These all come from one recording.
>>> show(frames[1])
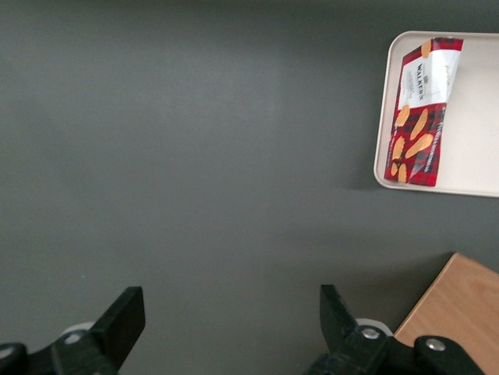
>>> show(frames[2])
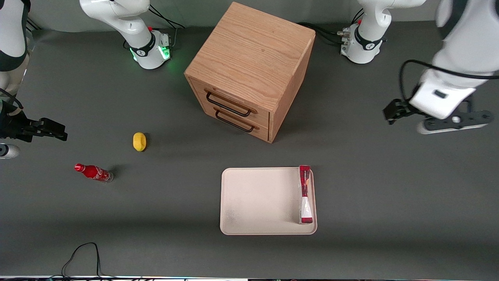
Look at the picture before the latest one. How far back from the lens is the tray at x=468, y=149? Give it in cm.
About 52.4 centimetres.

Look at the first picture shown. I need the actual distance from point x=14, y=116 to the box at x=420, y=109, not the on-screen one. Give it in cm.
About 75.9 centimetres.

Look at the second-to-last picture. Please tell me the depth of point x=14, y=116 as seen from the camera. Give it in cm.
About 61.3 centimetres.

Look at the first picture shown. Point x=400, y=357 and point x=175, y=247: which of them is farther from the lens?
Point x=175, y=247.

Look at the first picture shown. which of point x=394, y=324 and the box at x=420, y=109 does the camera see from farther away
Point x=394, y=324.

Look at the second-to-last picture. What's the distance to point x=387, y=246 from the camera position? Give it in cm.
About 56.4 centimetres.

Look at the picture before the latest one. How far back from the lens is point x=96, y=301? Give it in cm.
About 65.2 centimetres.

